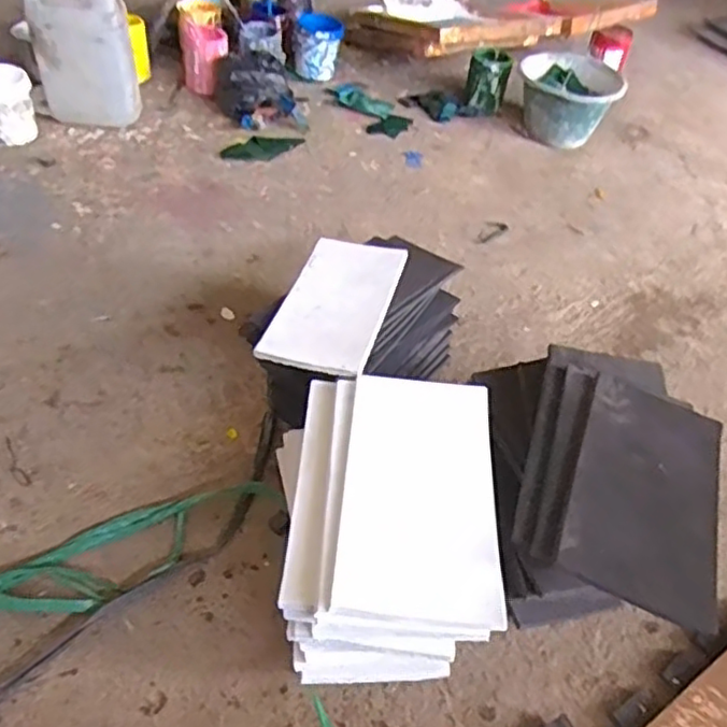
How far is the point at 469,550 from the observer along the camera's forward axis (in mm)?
679

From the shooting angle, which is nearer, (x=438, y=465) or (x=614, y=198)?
(x=438, y=465)

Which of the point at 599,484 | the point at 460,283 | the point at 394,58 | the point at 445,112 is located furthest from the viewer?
the point at 394,58

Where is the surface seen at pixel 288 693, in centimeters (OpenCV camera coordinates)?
(-8.3, 36.4, 76.0)

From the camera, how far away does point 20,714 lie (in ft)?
2.375

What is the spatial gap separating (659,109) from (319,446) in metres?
1.481

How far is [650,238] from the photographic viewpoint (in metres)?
1.417

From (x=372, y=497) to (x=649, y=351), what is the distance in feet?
2.280

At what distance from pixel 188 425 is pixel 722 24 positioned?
6.906ft

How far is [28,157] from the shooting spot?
4.477 feet

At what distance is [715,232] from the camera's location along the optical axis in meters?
1.449

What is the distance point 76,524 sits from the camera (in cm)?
87.5

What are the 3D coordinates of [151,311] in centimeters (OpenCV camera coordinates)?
(-35.3, -8.7, 114.5)

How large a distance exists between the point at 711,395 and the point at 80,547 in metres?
0.979

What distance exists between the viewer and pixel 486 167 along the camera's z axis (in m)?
1.552

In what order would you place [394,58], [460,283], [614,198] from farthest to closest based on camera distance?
[394,58]
[614,198]
[460,283]

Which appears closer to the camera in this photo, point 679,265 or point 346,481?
point 346,481

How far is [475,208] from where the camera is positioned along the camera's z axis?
1.451 metres

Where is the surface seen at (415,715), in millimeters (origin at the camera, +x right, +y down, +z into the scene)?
(58, 389, 760)

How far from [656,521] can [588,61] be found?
1.296m

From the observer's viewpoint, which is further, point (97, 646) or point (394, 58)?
point (394, 58)

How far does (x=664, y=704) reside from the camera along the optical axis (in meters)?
0.773

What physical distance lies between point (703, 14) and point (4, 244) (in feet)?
7.119
